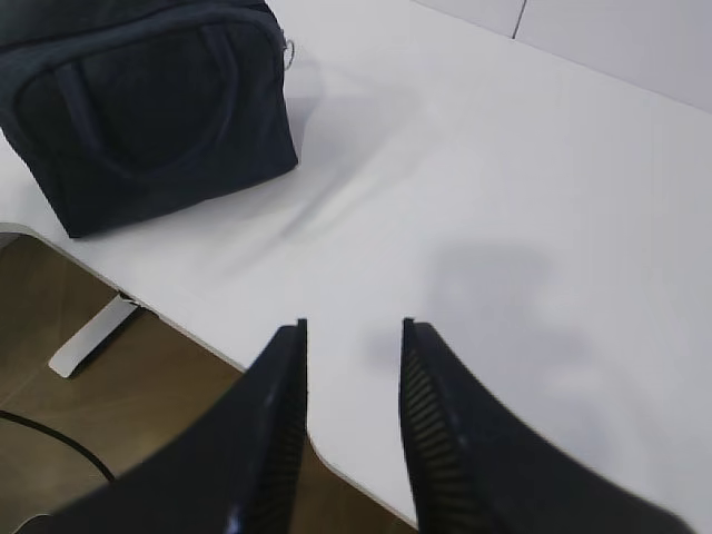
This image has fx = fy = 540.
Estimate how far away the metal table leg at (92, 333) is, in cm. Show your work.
Actual span ≈ 6.8 cm
Edge pixels: (85, 325), (104, 346)
Apparent span = √((104 - 85)² + (346 - 325)²) = 28 px
Distance = focal length × actual span / apparent span = 540 × 6.8 / 28 = 131.1 cm
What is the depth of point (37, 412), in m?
1.170
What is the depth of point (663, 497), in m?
0.401
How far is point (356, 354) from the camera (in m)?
0.458
